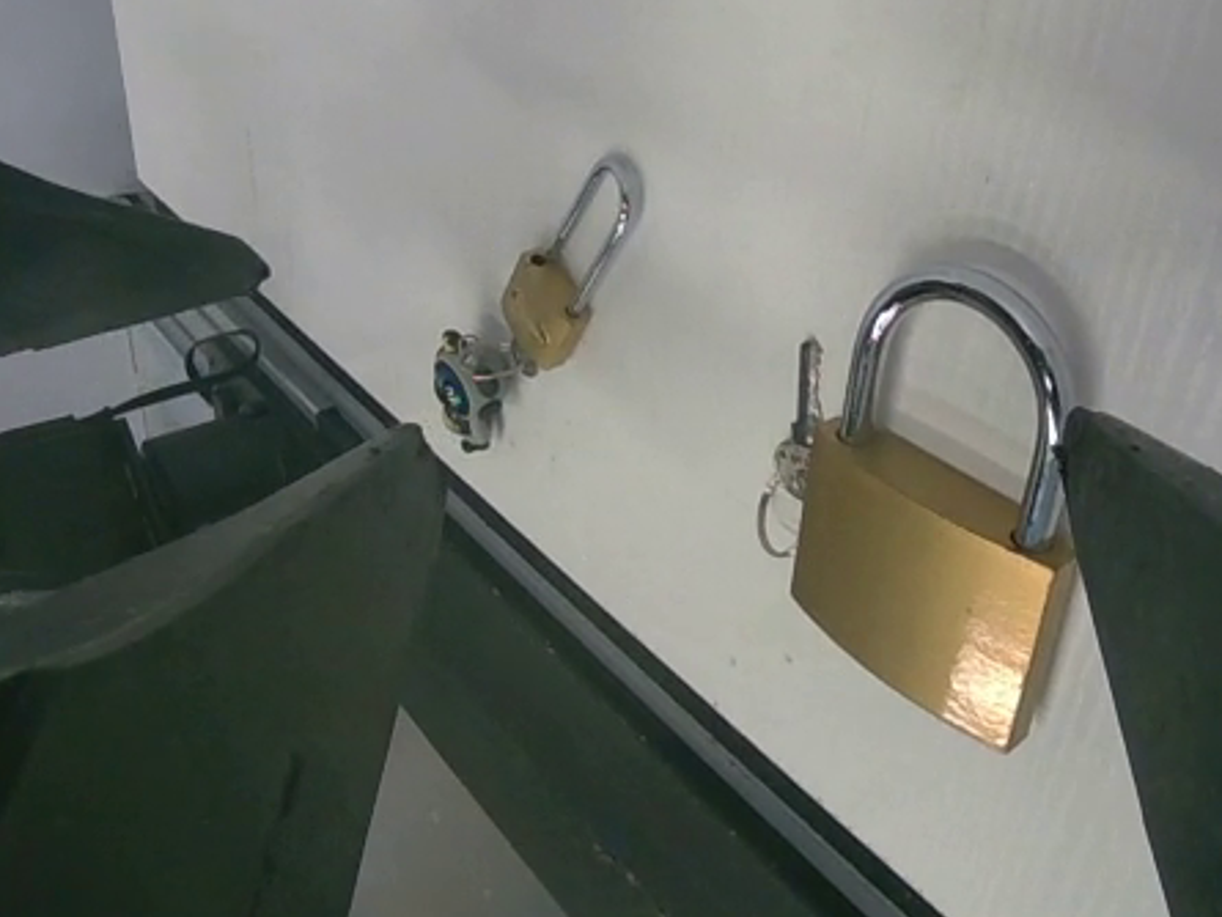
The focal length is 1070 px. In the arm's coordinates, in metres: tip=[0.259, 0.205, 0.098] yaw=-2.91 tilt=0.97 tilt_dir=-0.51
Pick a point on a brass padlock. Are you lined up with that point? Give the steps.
Brass padlock: at (937, 583)
Spot straight below the gripper: (1079, 313)
Gap right in the picture ≈ -0.020 m
Gap up in the picture ≈ -0.061 m
Picture right, in the arm's axes = (cos(yaw), sin(yaw)) = (cos(-2.91), sin(-2.91)) = (-0.973, -0.230)
Picture up, in the arm's axes = (-sin(yaw), cos(yaw)) = (0.230, -0.973)
Move = gap right × picture right + gap up × picture up = -0.020 × (-0.973, -0.230) + (-0.061) × (0.230, -0.973) = (0.005, 0.064) m
New position = tip + move = (0.259, 0.205) + (0.005, 0.064) = (0.264, 0.269) m
Distance to move = √(0.005² + 0.064²) = 0.064 m
Lined up (within 0.02 m)? 0.064 ≥ 0.02, so no
